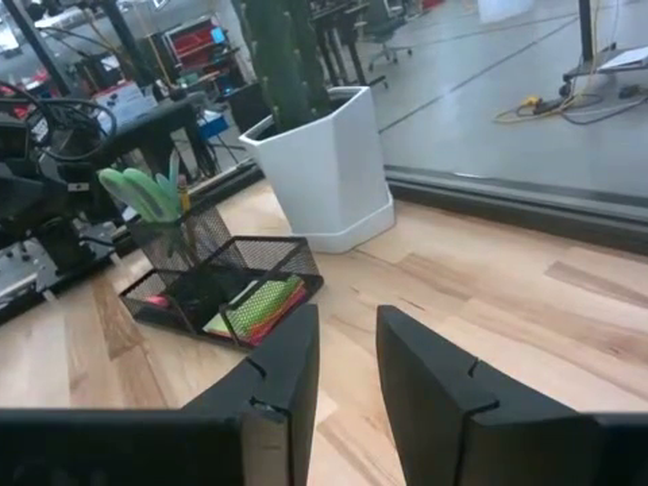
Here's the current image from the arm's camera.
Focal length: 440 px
(1) Of the spot at pixel (474,440) and the spot at pixel (636,447), which lies nearer to the camera?
Solution: The spot at pixel (636,447).
(2) Tell which is farther away: the spot at pixel (594,127) or the spot at pixel (377,272).
Solution: The spot at pixel (594,127).
(3) What distance separates the spot at pixel (377,272) from the spot at pixel (636,447) (centimetres)?
Solution: 37.6 cm.
